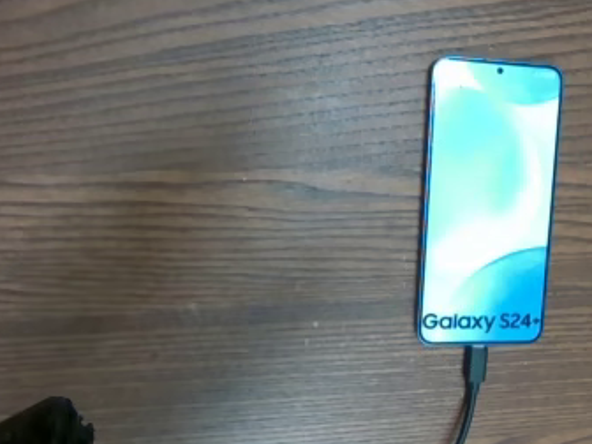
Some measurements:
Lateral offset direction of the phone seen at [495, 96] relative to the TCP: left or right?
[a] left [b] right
b
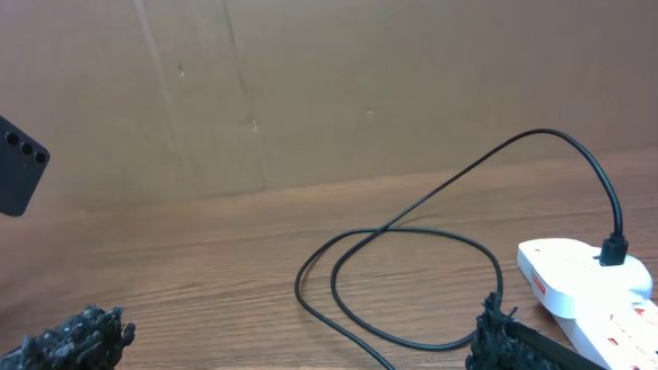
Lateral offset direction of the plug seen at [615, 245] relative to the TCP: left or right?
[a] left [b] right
b
